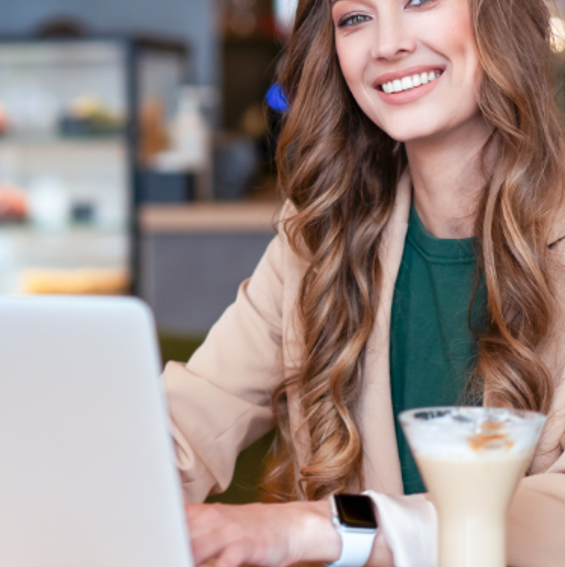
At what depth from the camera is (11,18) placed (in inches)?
196

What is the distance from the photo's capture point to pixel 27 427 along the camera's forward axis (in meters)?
0.83

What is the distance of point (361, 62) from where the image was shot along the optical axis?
1.45 m

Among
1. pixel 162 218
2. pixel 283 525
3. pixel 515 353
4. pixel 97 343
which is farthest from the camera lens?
pixel 162 218

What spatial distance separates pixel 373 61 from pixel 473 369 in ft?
1.18

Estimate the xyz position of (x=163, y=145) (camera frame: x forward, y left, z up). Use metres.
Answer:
(4.17, 0.38, 0.44)

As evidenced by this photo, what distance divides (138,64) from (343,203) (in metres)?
2.44

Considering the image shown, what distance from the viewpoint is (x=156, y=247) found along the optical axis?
3.79 metres

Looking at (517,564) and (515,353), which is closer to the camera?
(517,564)

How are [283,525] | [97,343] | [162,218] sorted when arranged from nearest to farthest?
[97,343], [283,525], [162,218]

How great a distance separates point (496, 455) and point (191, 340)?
1251 millimetres

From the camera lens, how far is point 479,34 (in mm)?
1409

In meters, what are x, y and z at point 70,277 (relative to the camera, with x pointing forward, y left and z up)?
(4.03, 0.66, 0.02)

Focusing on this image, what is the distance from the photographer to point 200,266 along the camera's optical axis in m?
3.75

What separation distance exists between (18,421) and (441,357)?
69 centimetres

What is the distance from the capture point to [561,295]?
132 cm

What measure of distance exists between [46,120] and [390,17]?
9.02 feet

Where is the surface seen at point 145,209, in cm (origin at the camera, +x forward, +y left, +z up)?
(381, 40, 22)

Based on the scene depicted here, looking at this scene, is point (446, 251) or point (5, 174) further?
point (5, 174)

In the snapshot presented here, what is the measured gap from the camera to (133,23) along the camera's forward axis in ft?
16.1

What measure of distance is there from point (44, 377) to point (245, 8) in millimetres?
4817

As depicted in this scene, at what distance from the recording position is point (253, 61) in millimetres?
5698

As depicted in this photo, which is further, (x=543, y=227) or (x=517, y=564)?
(x=543, y=227)
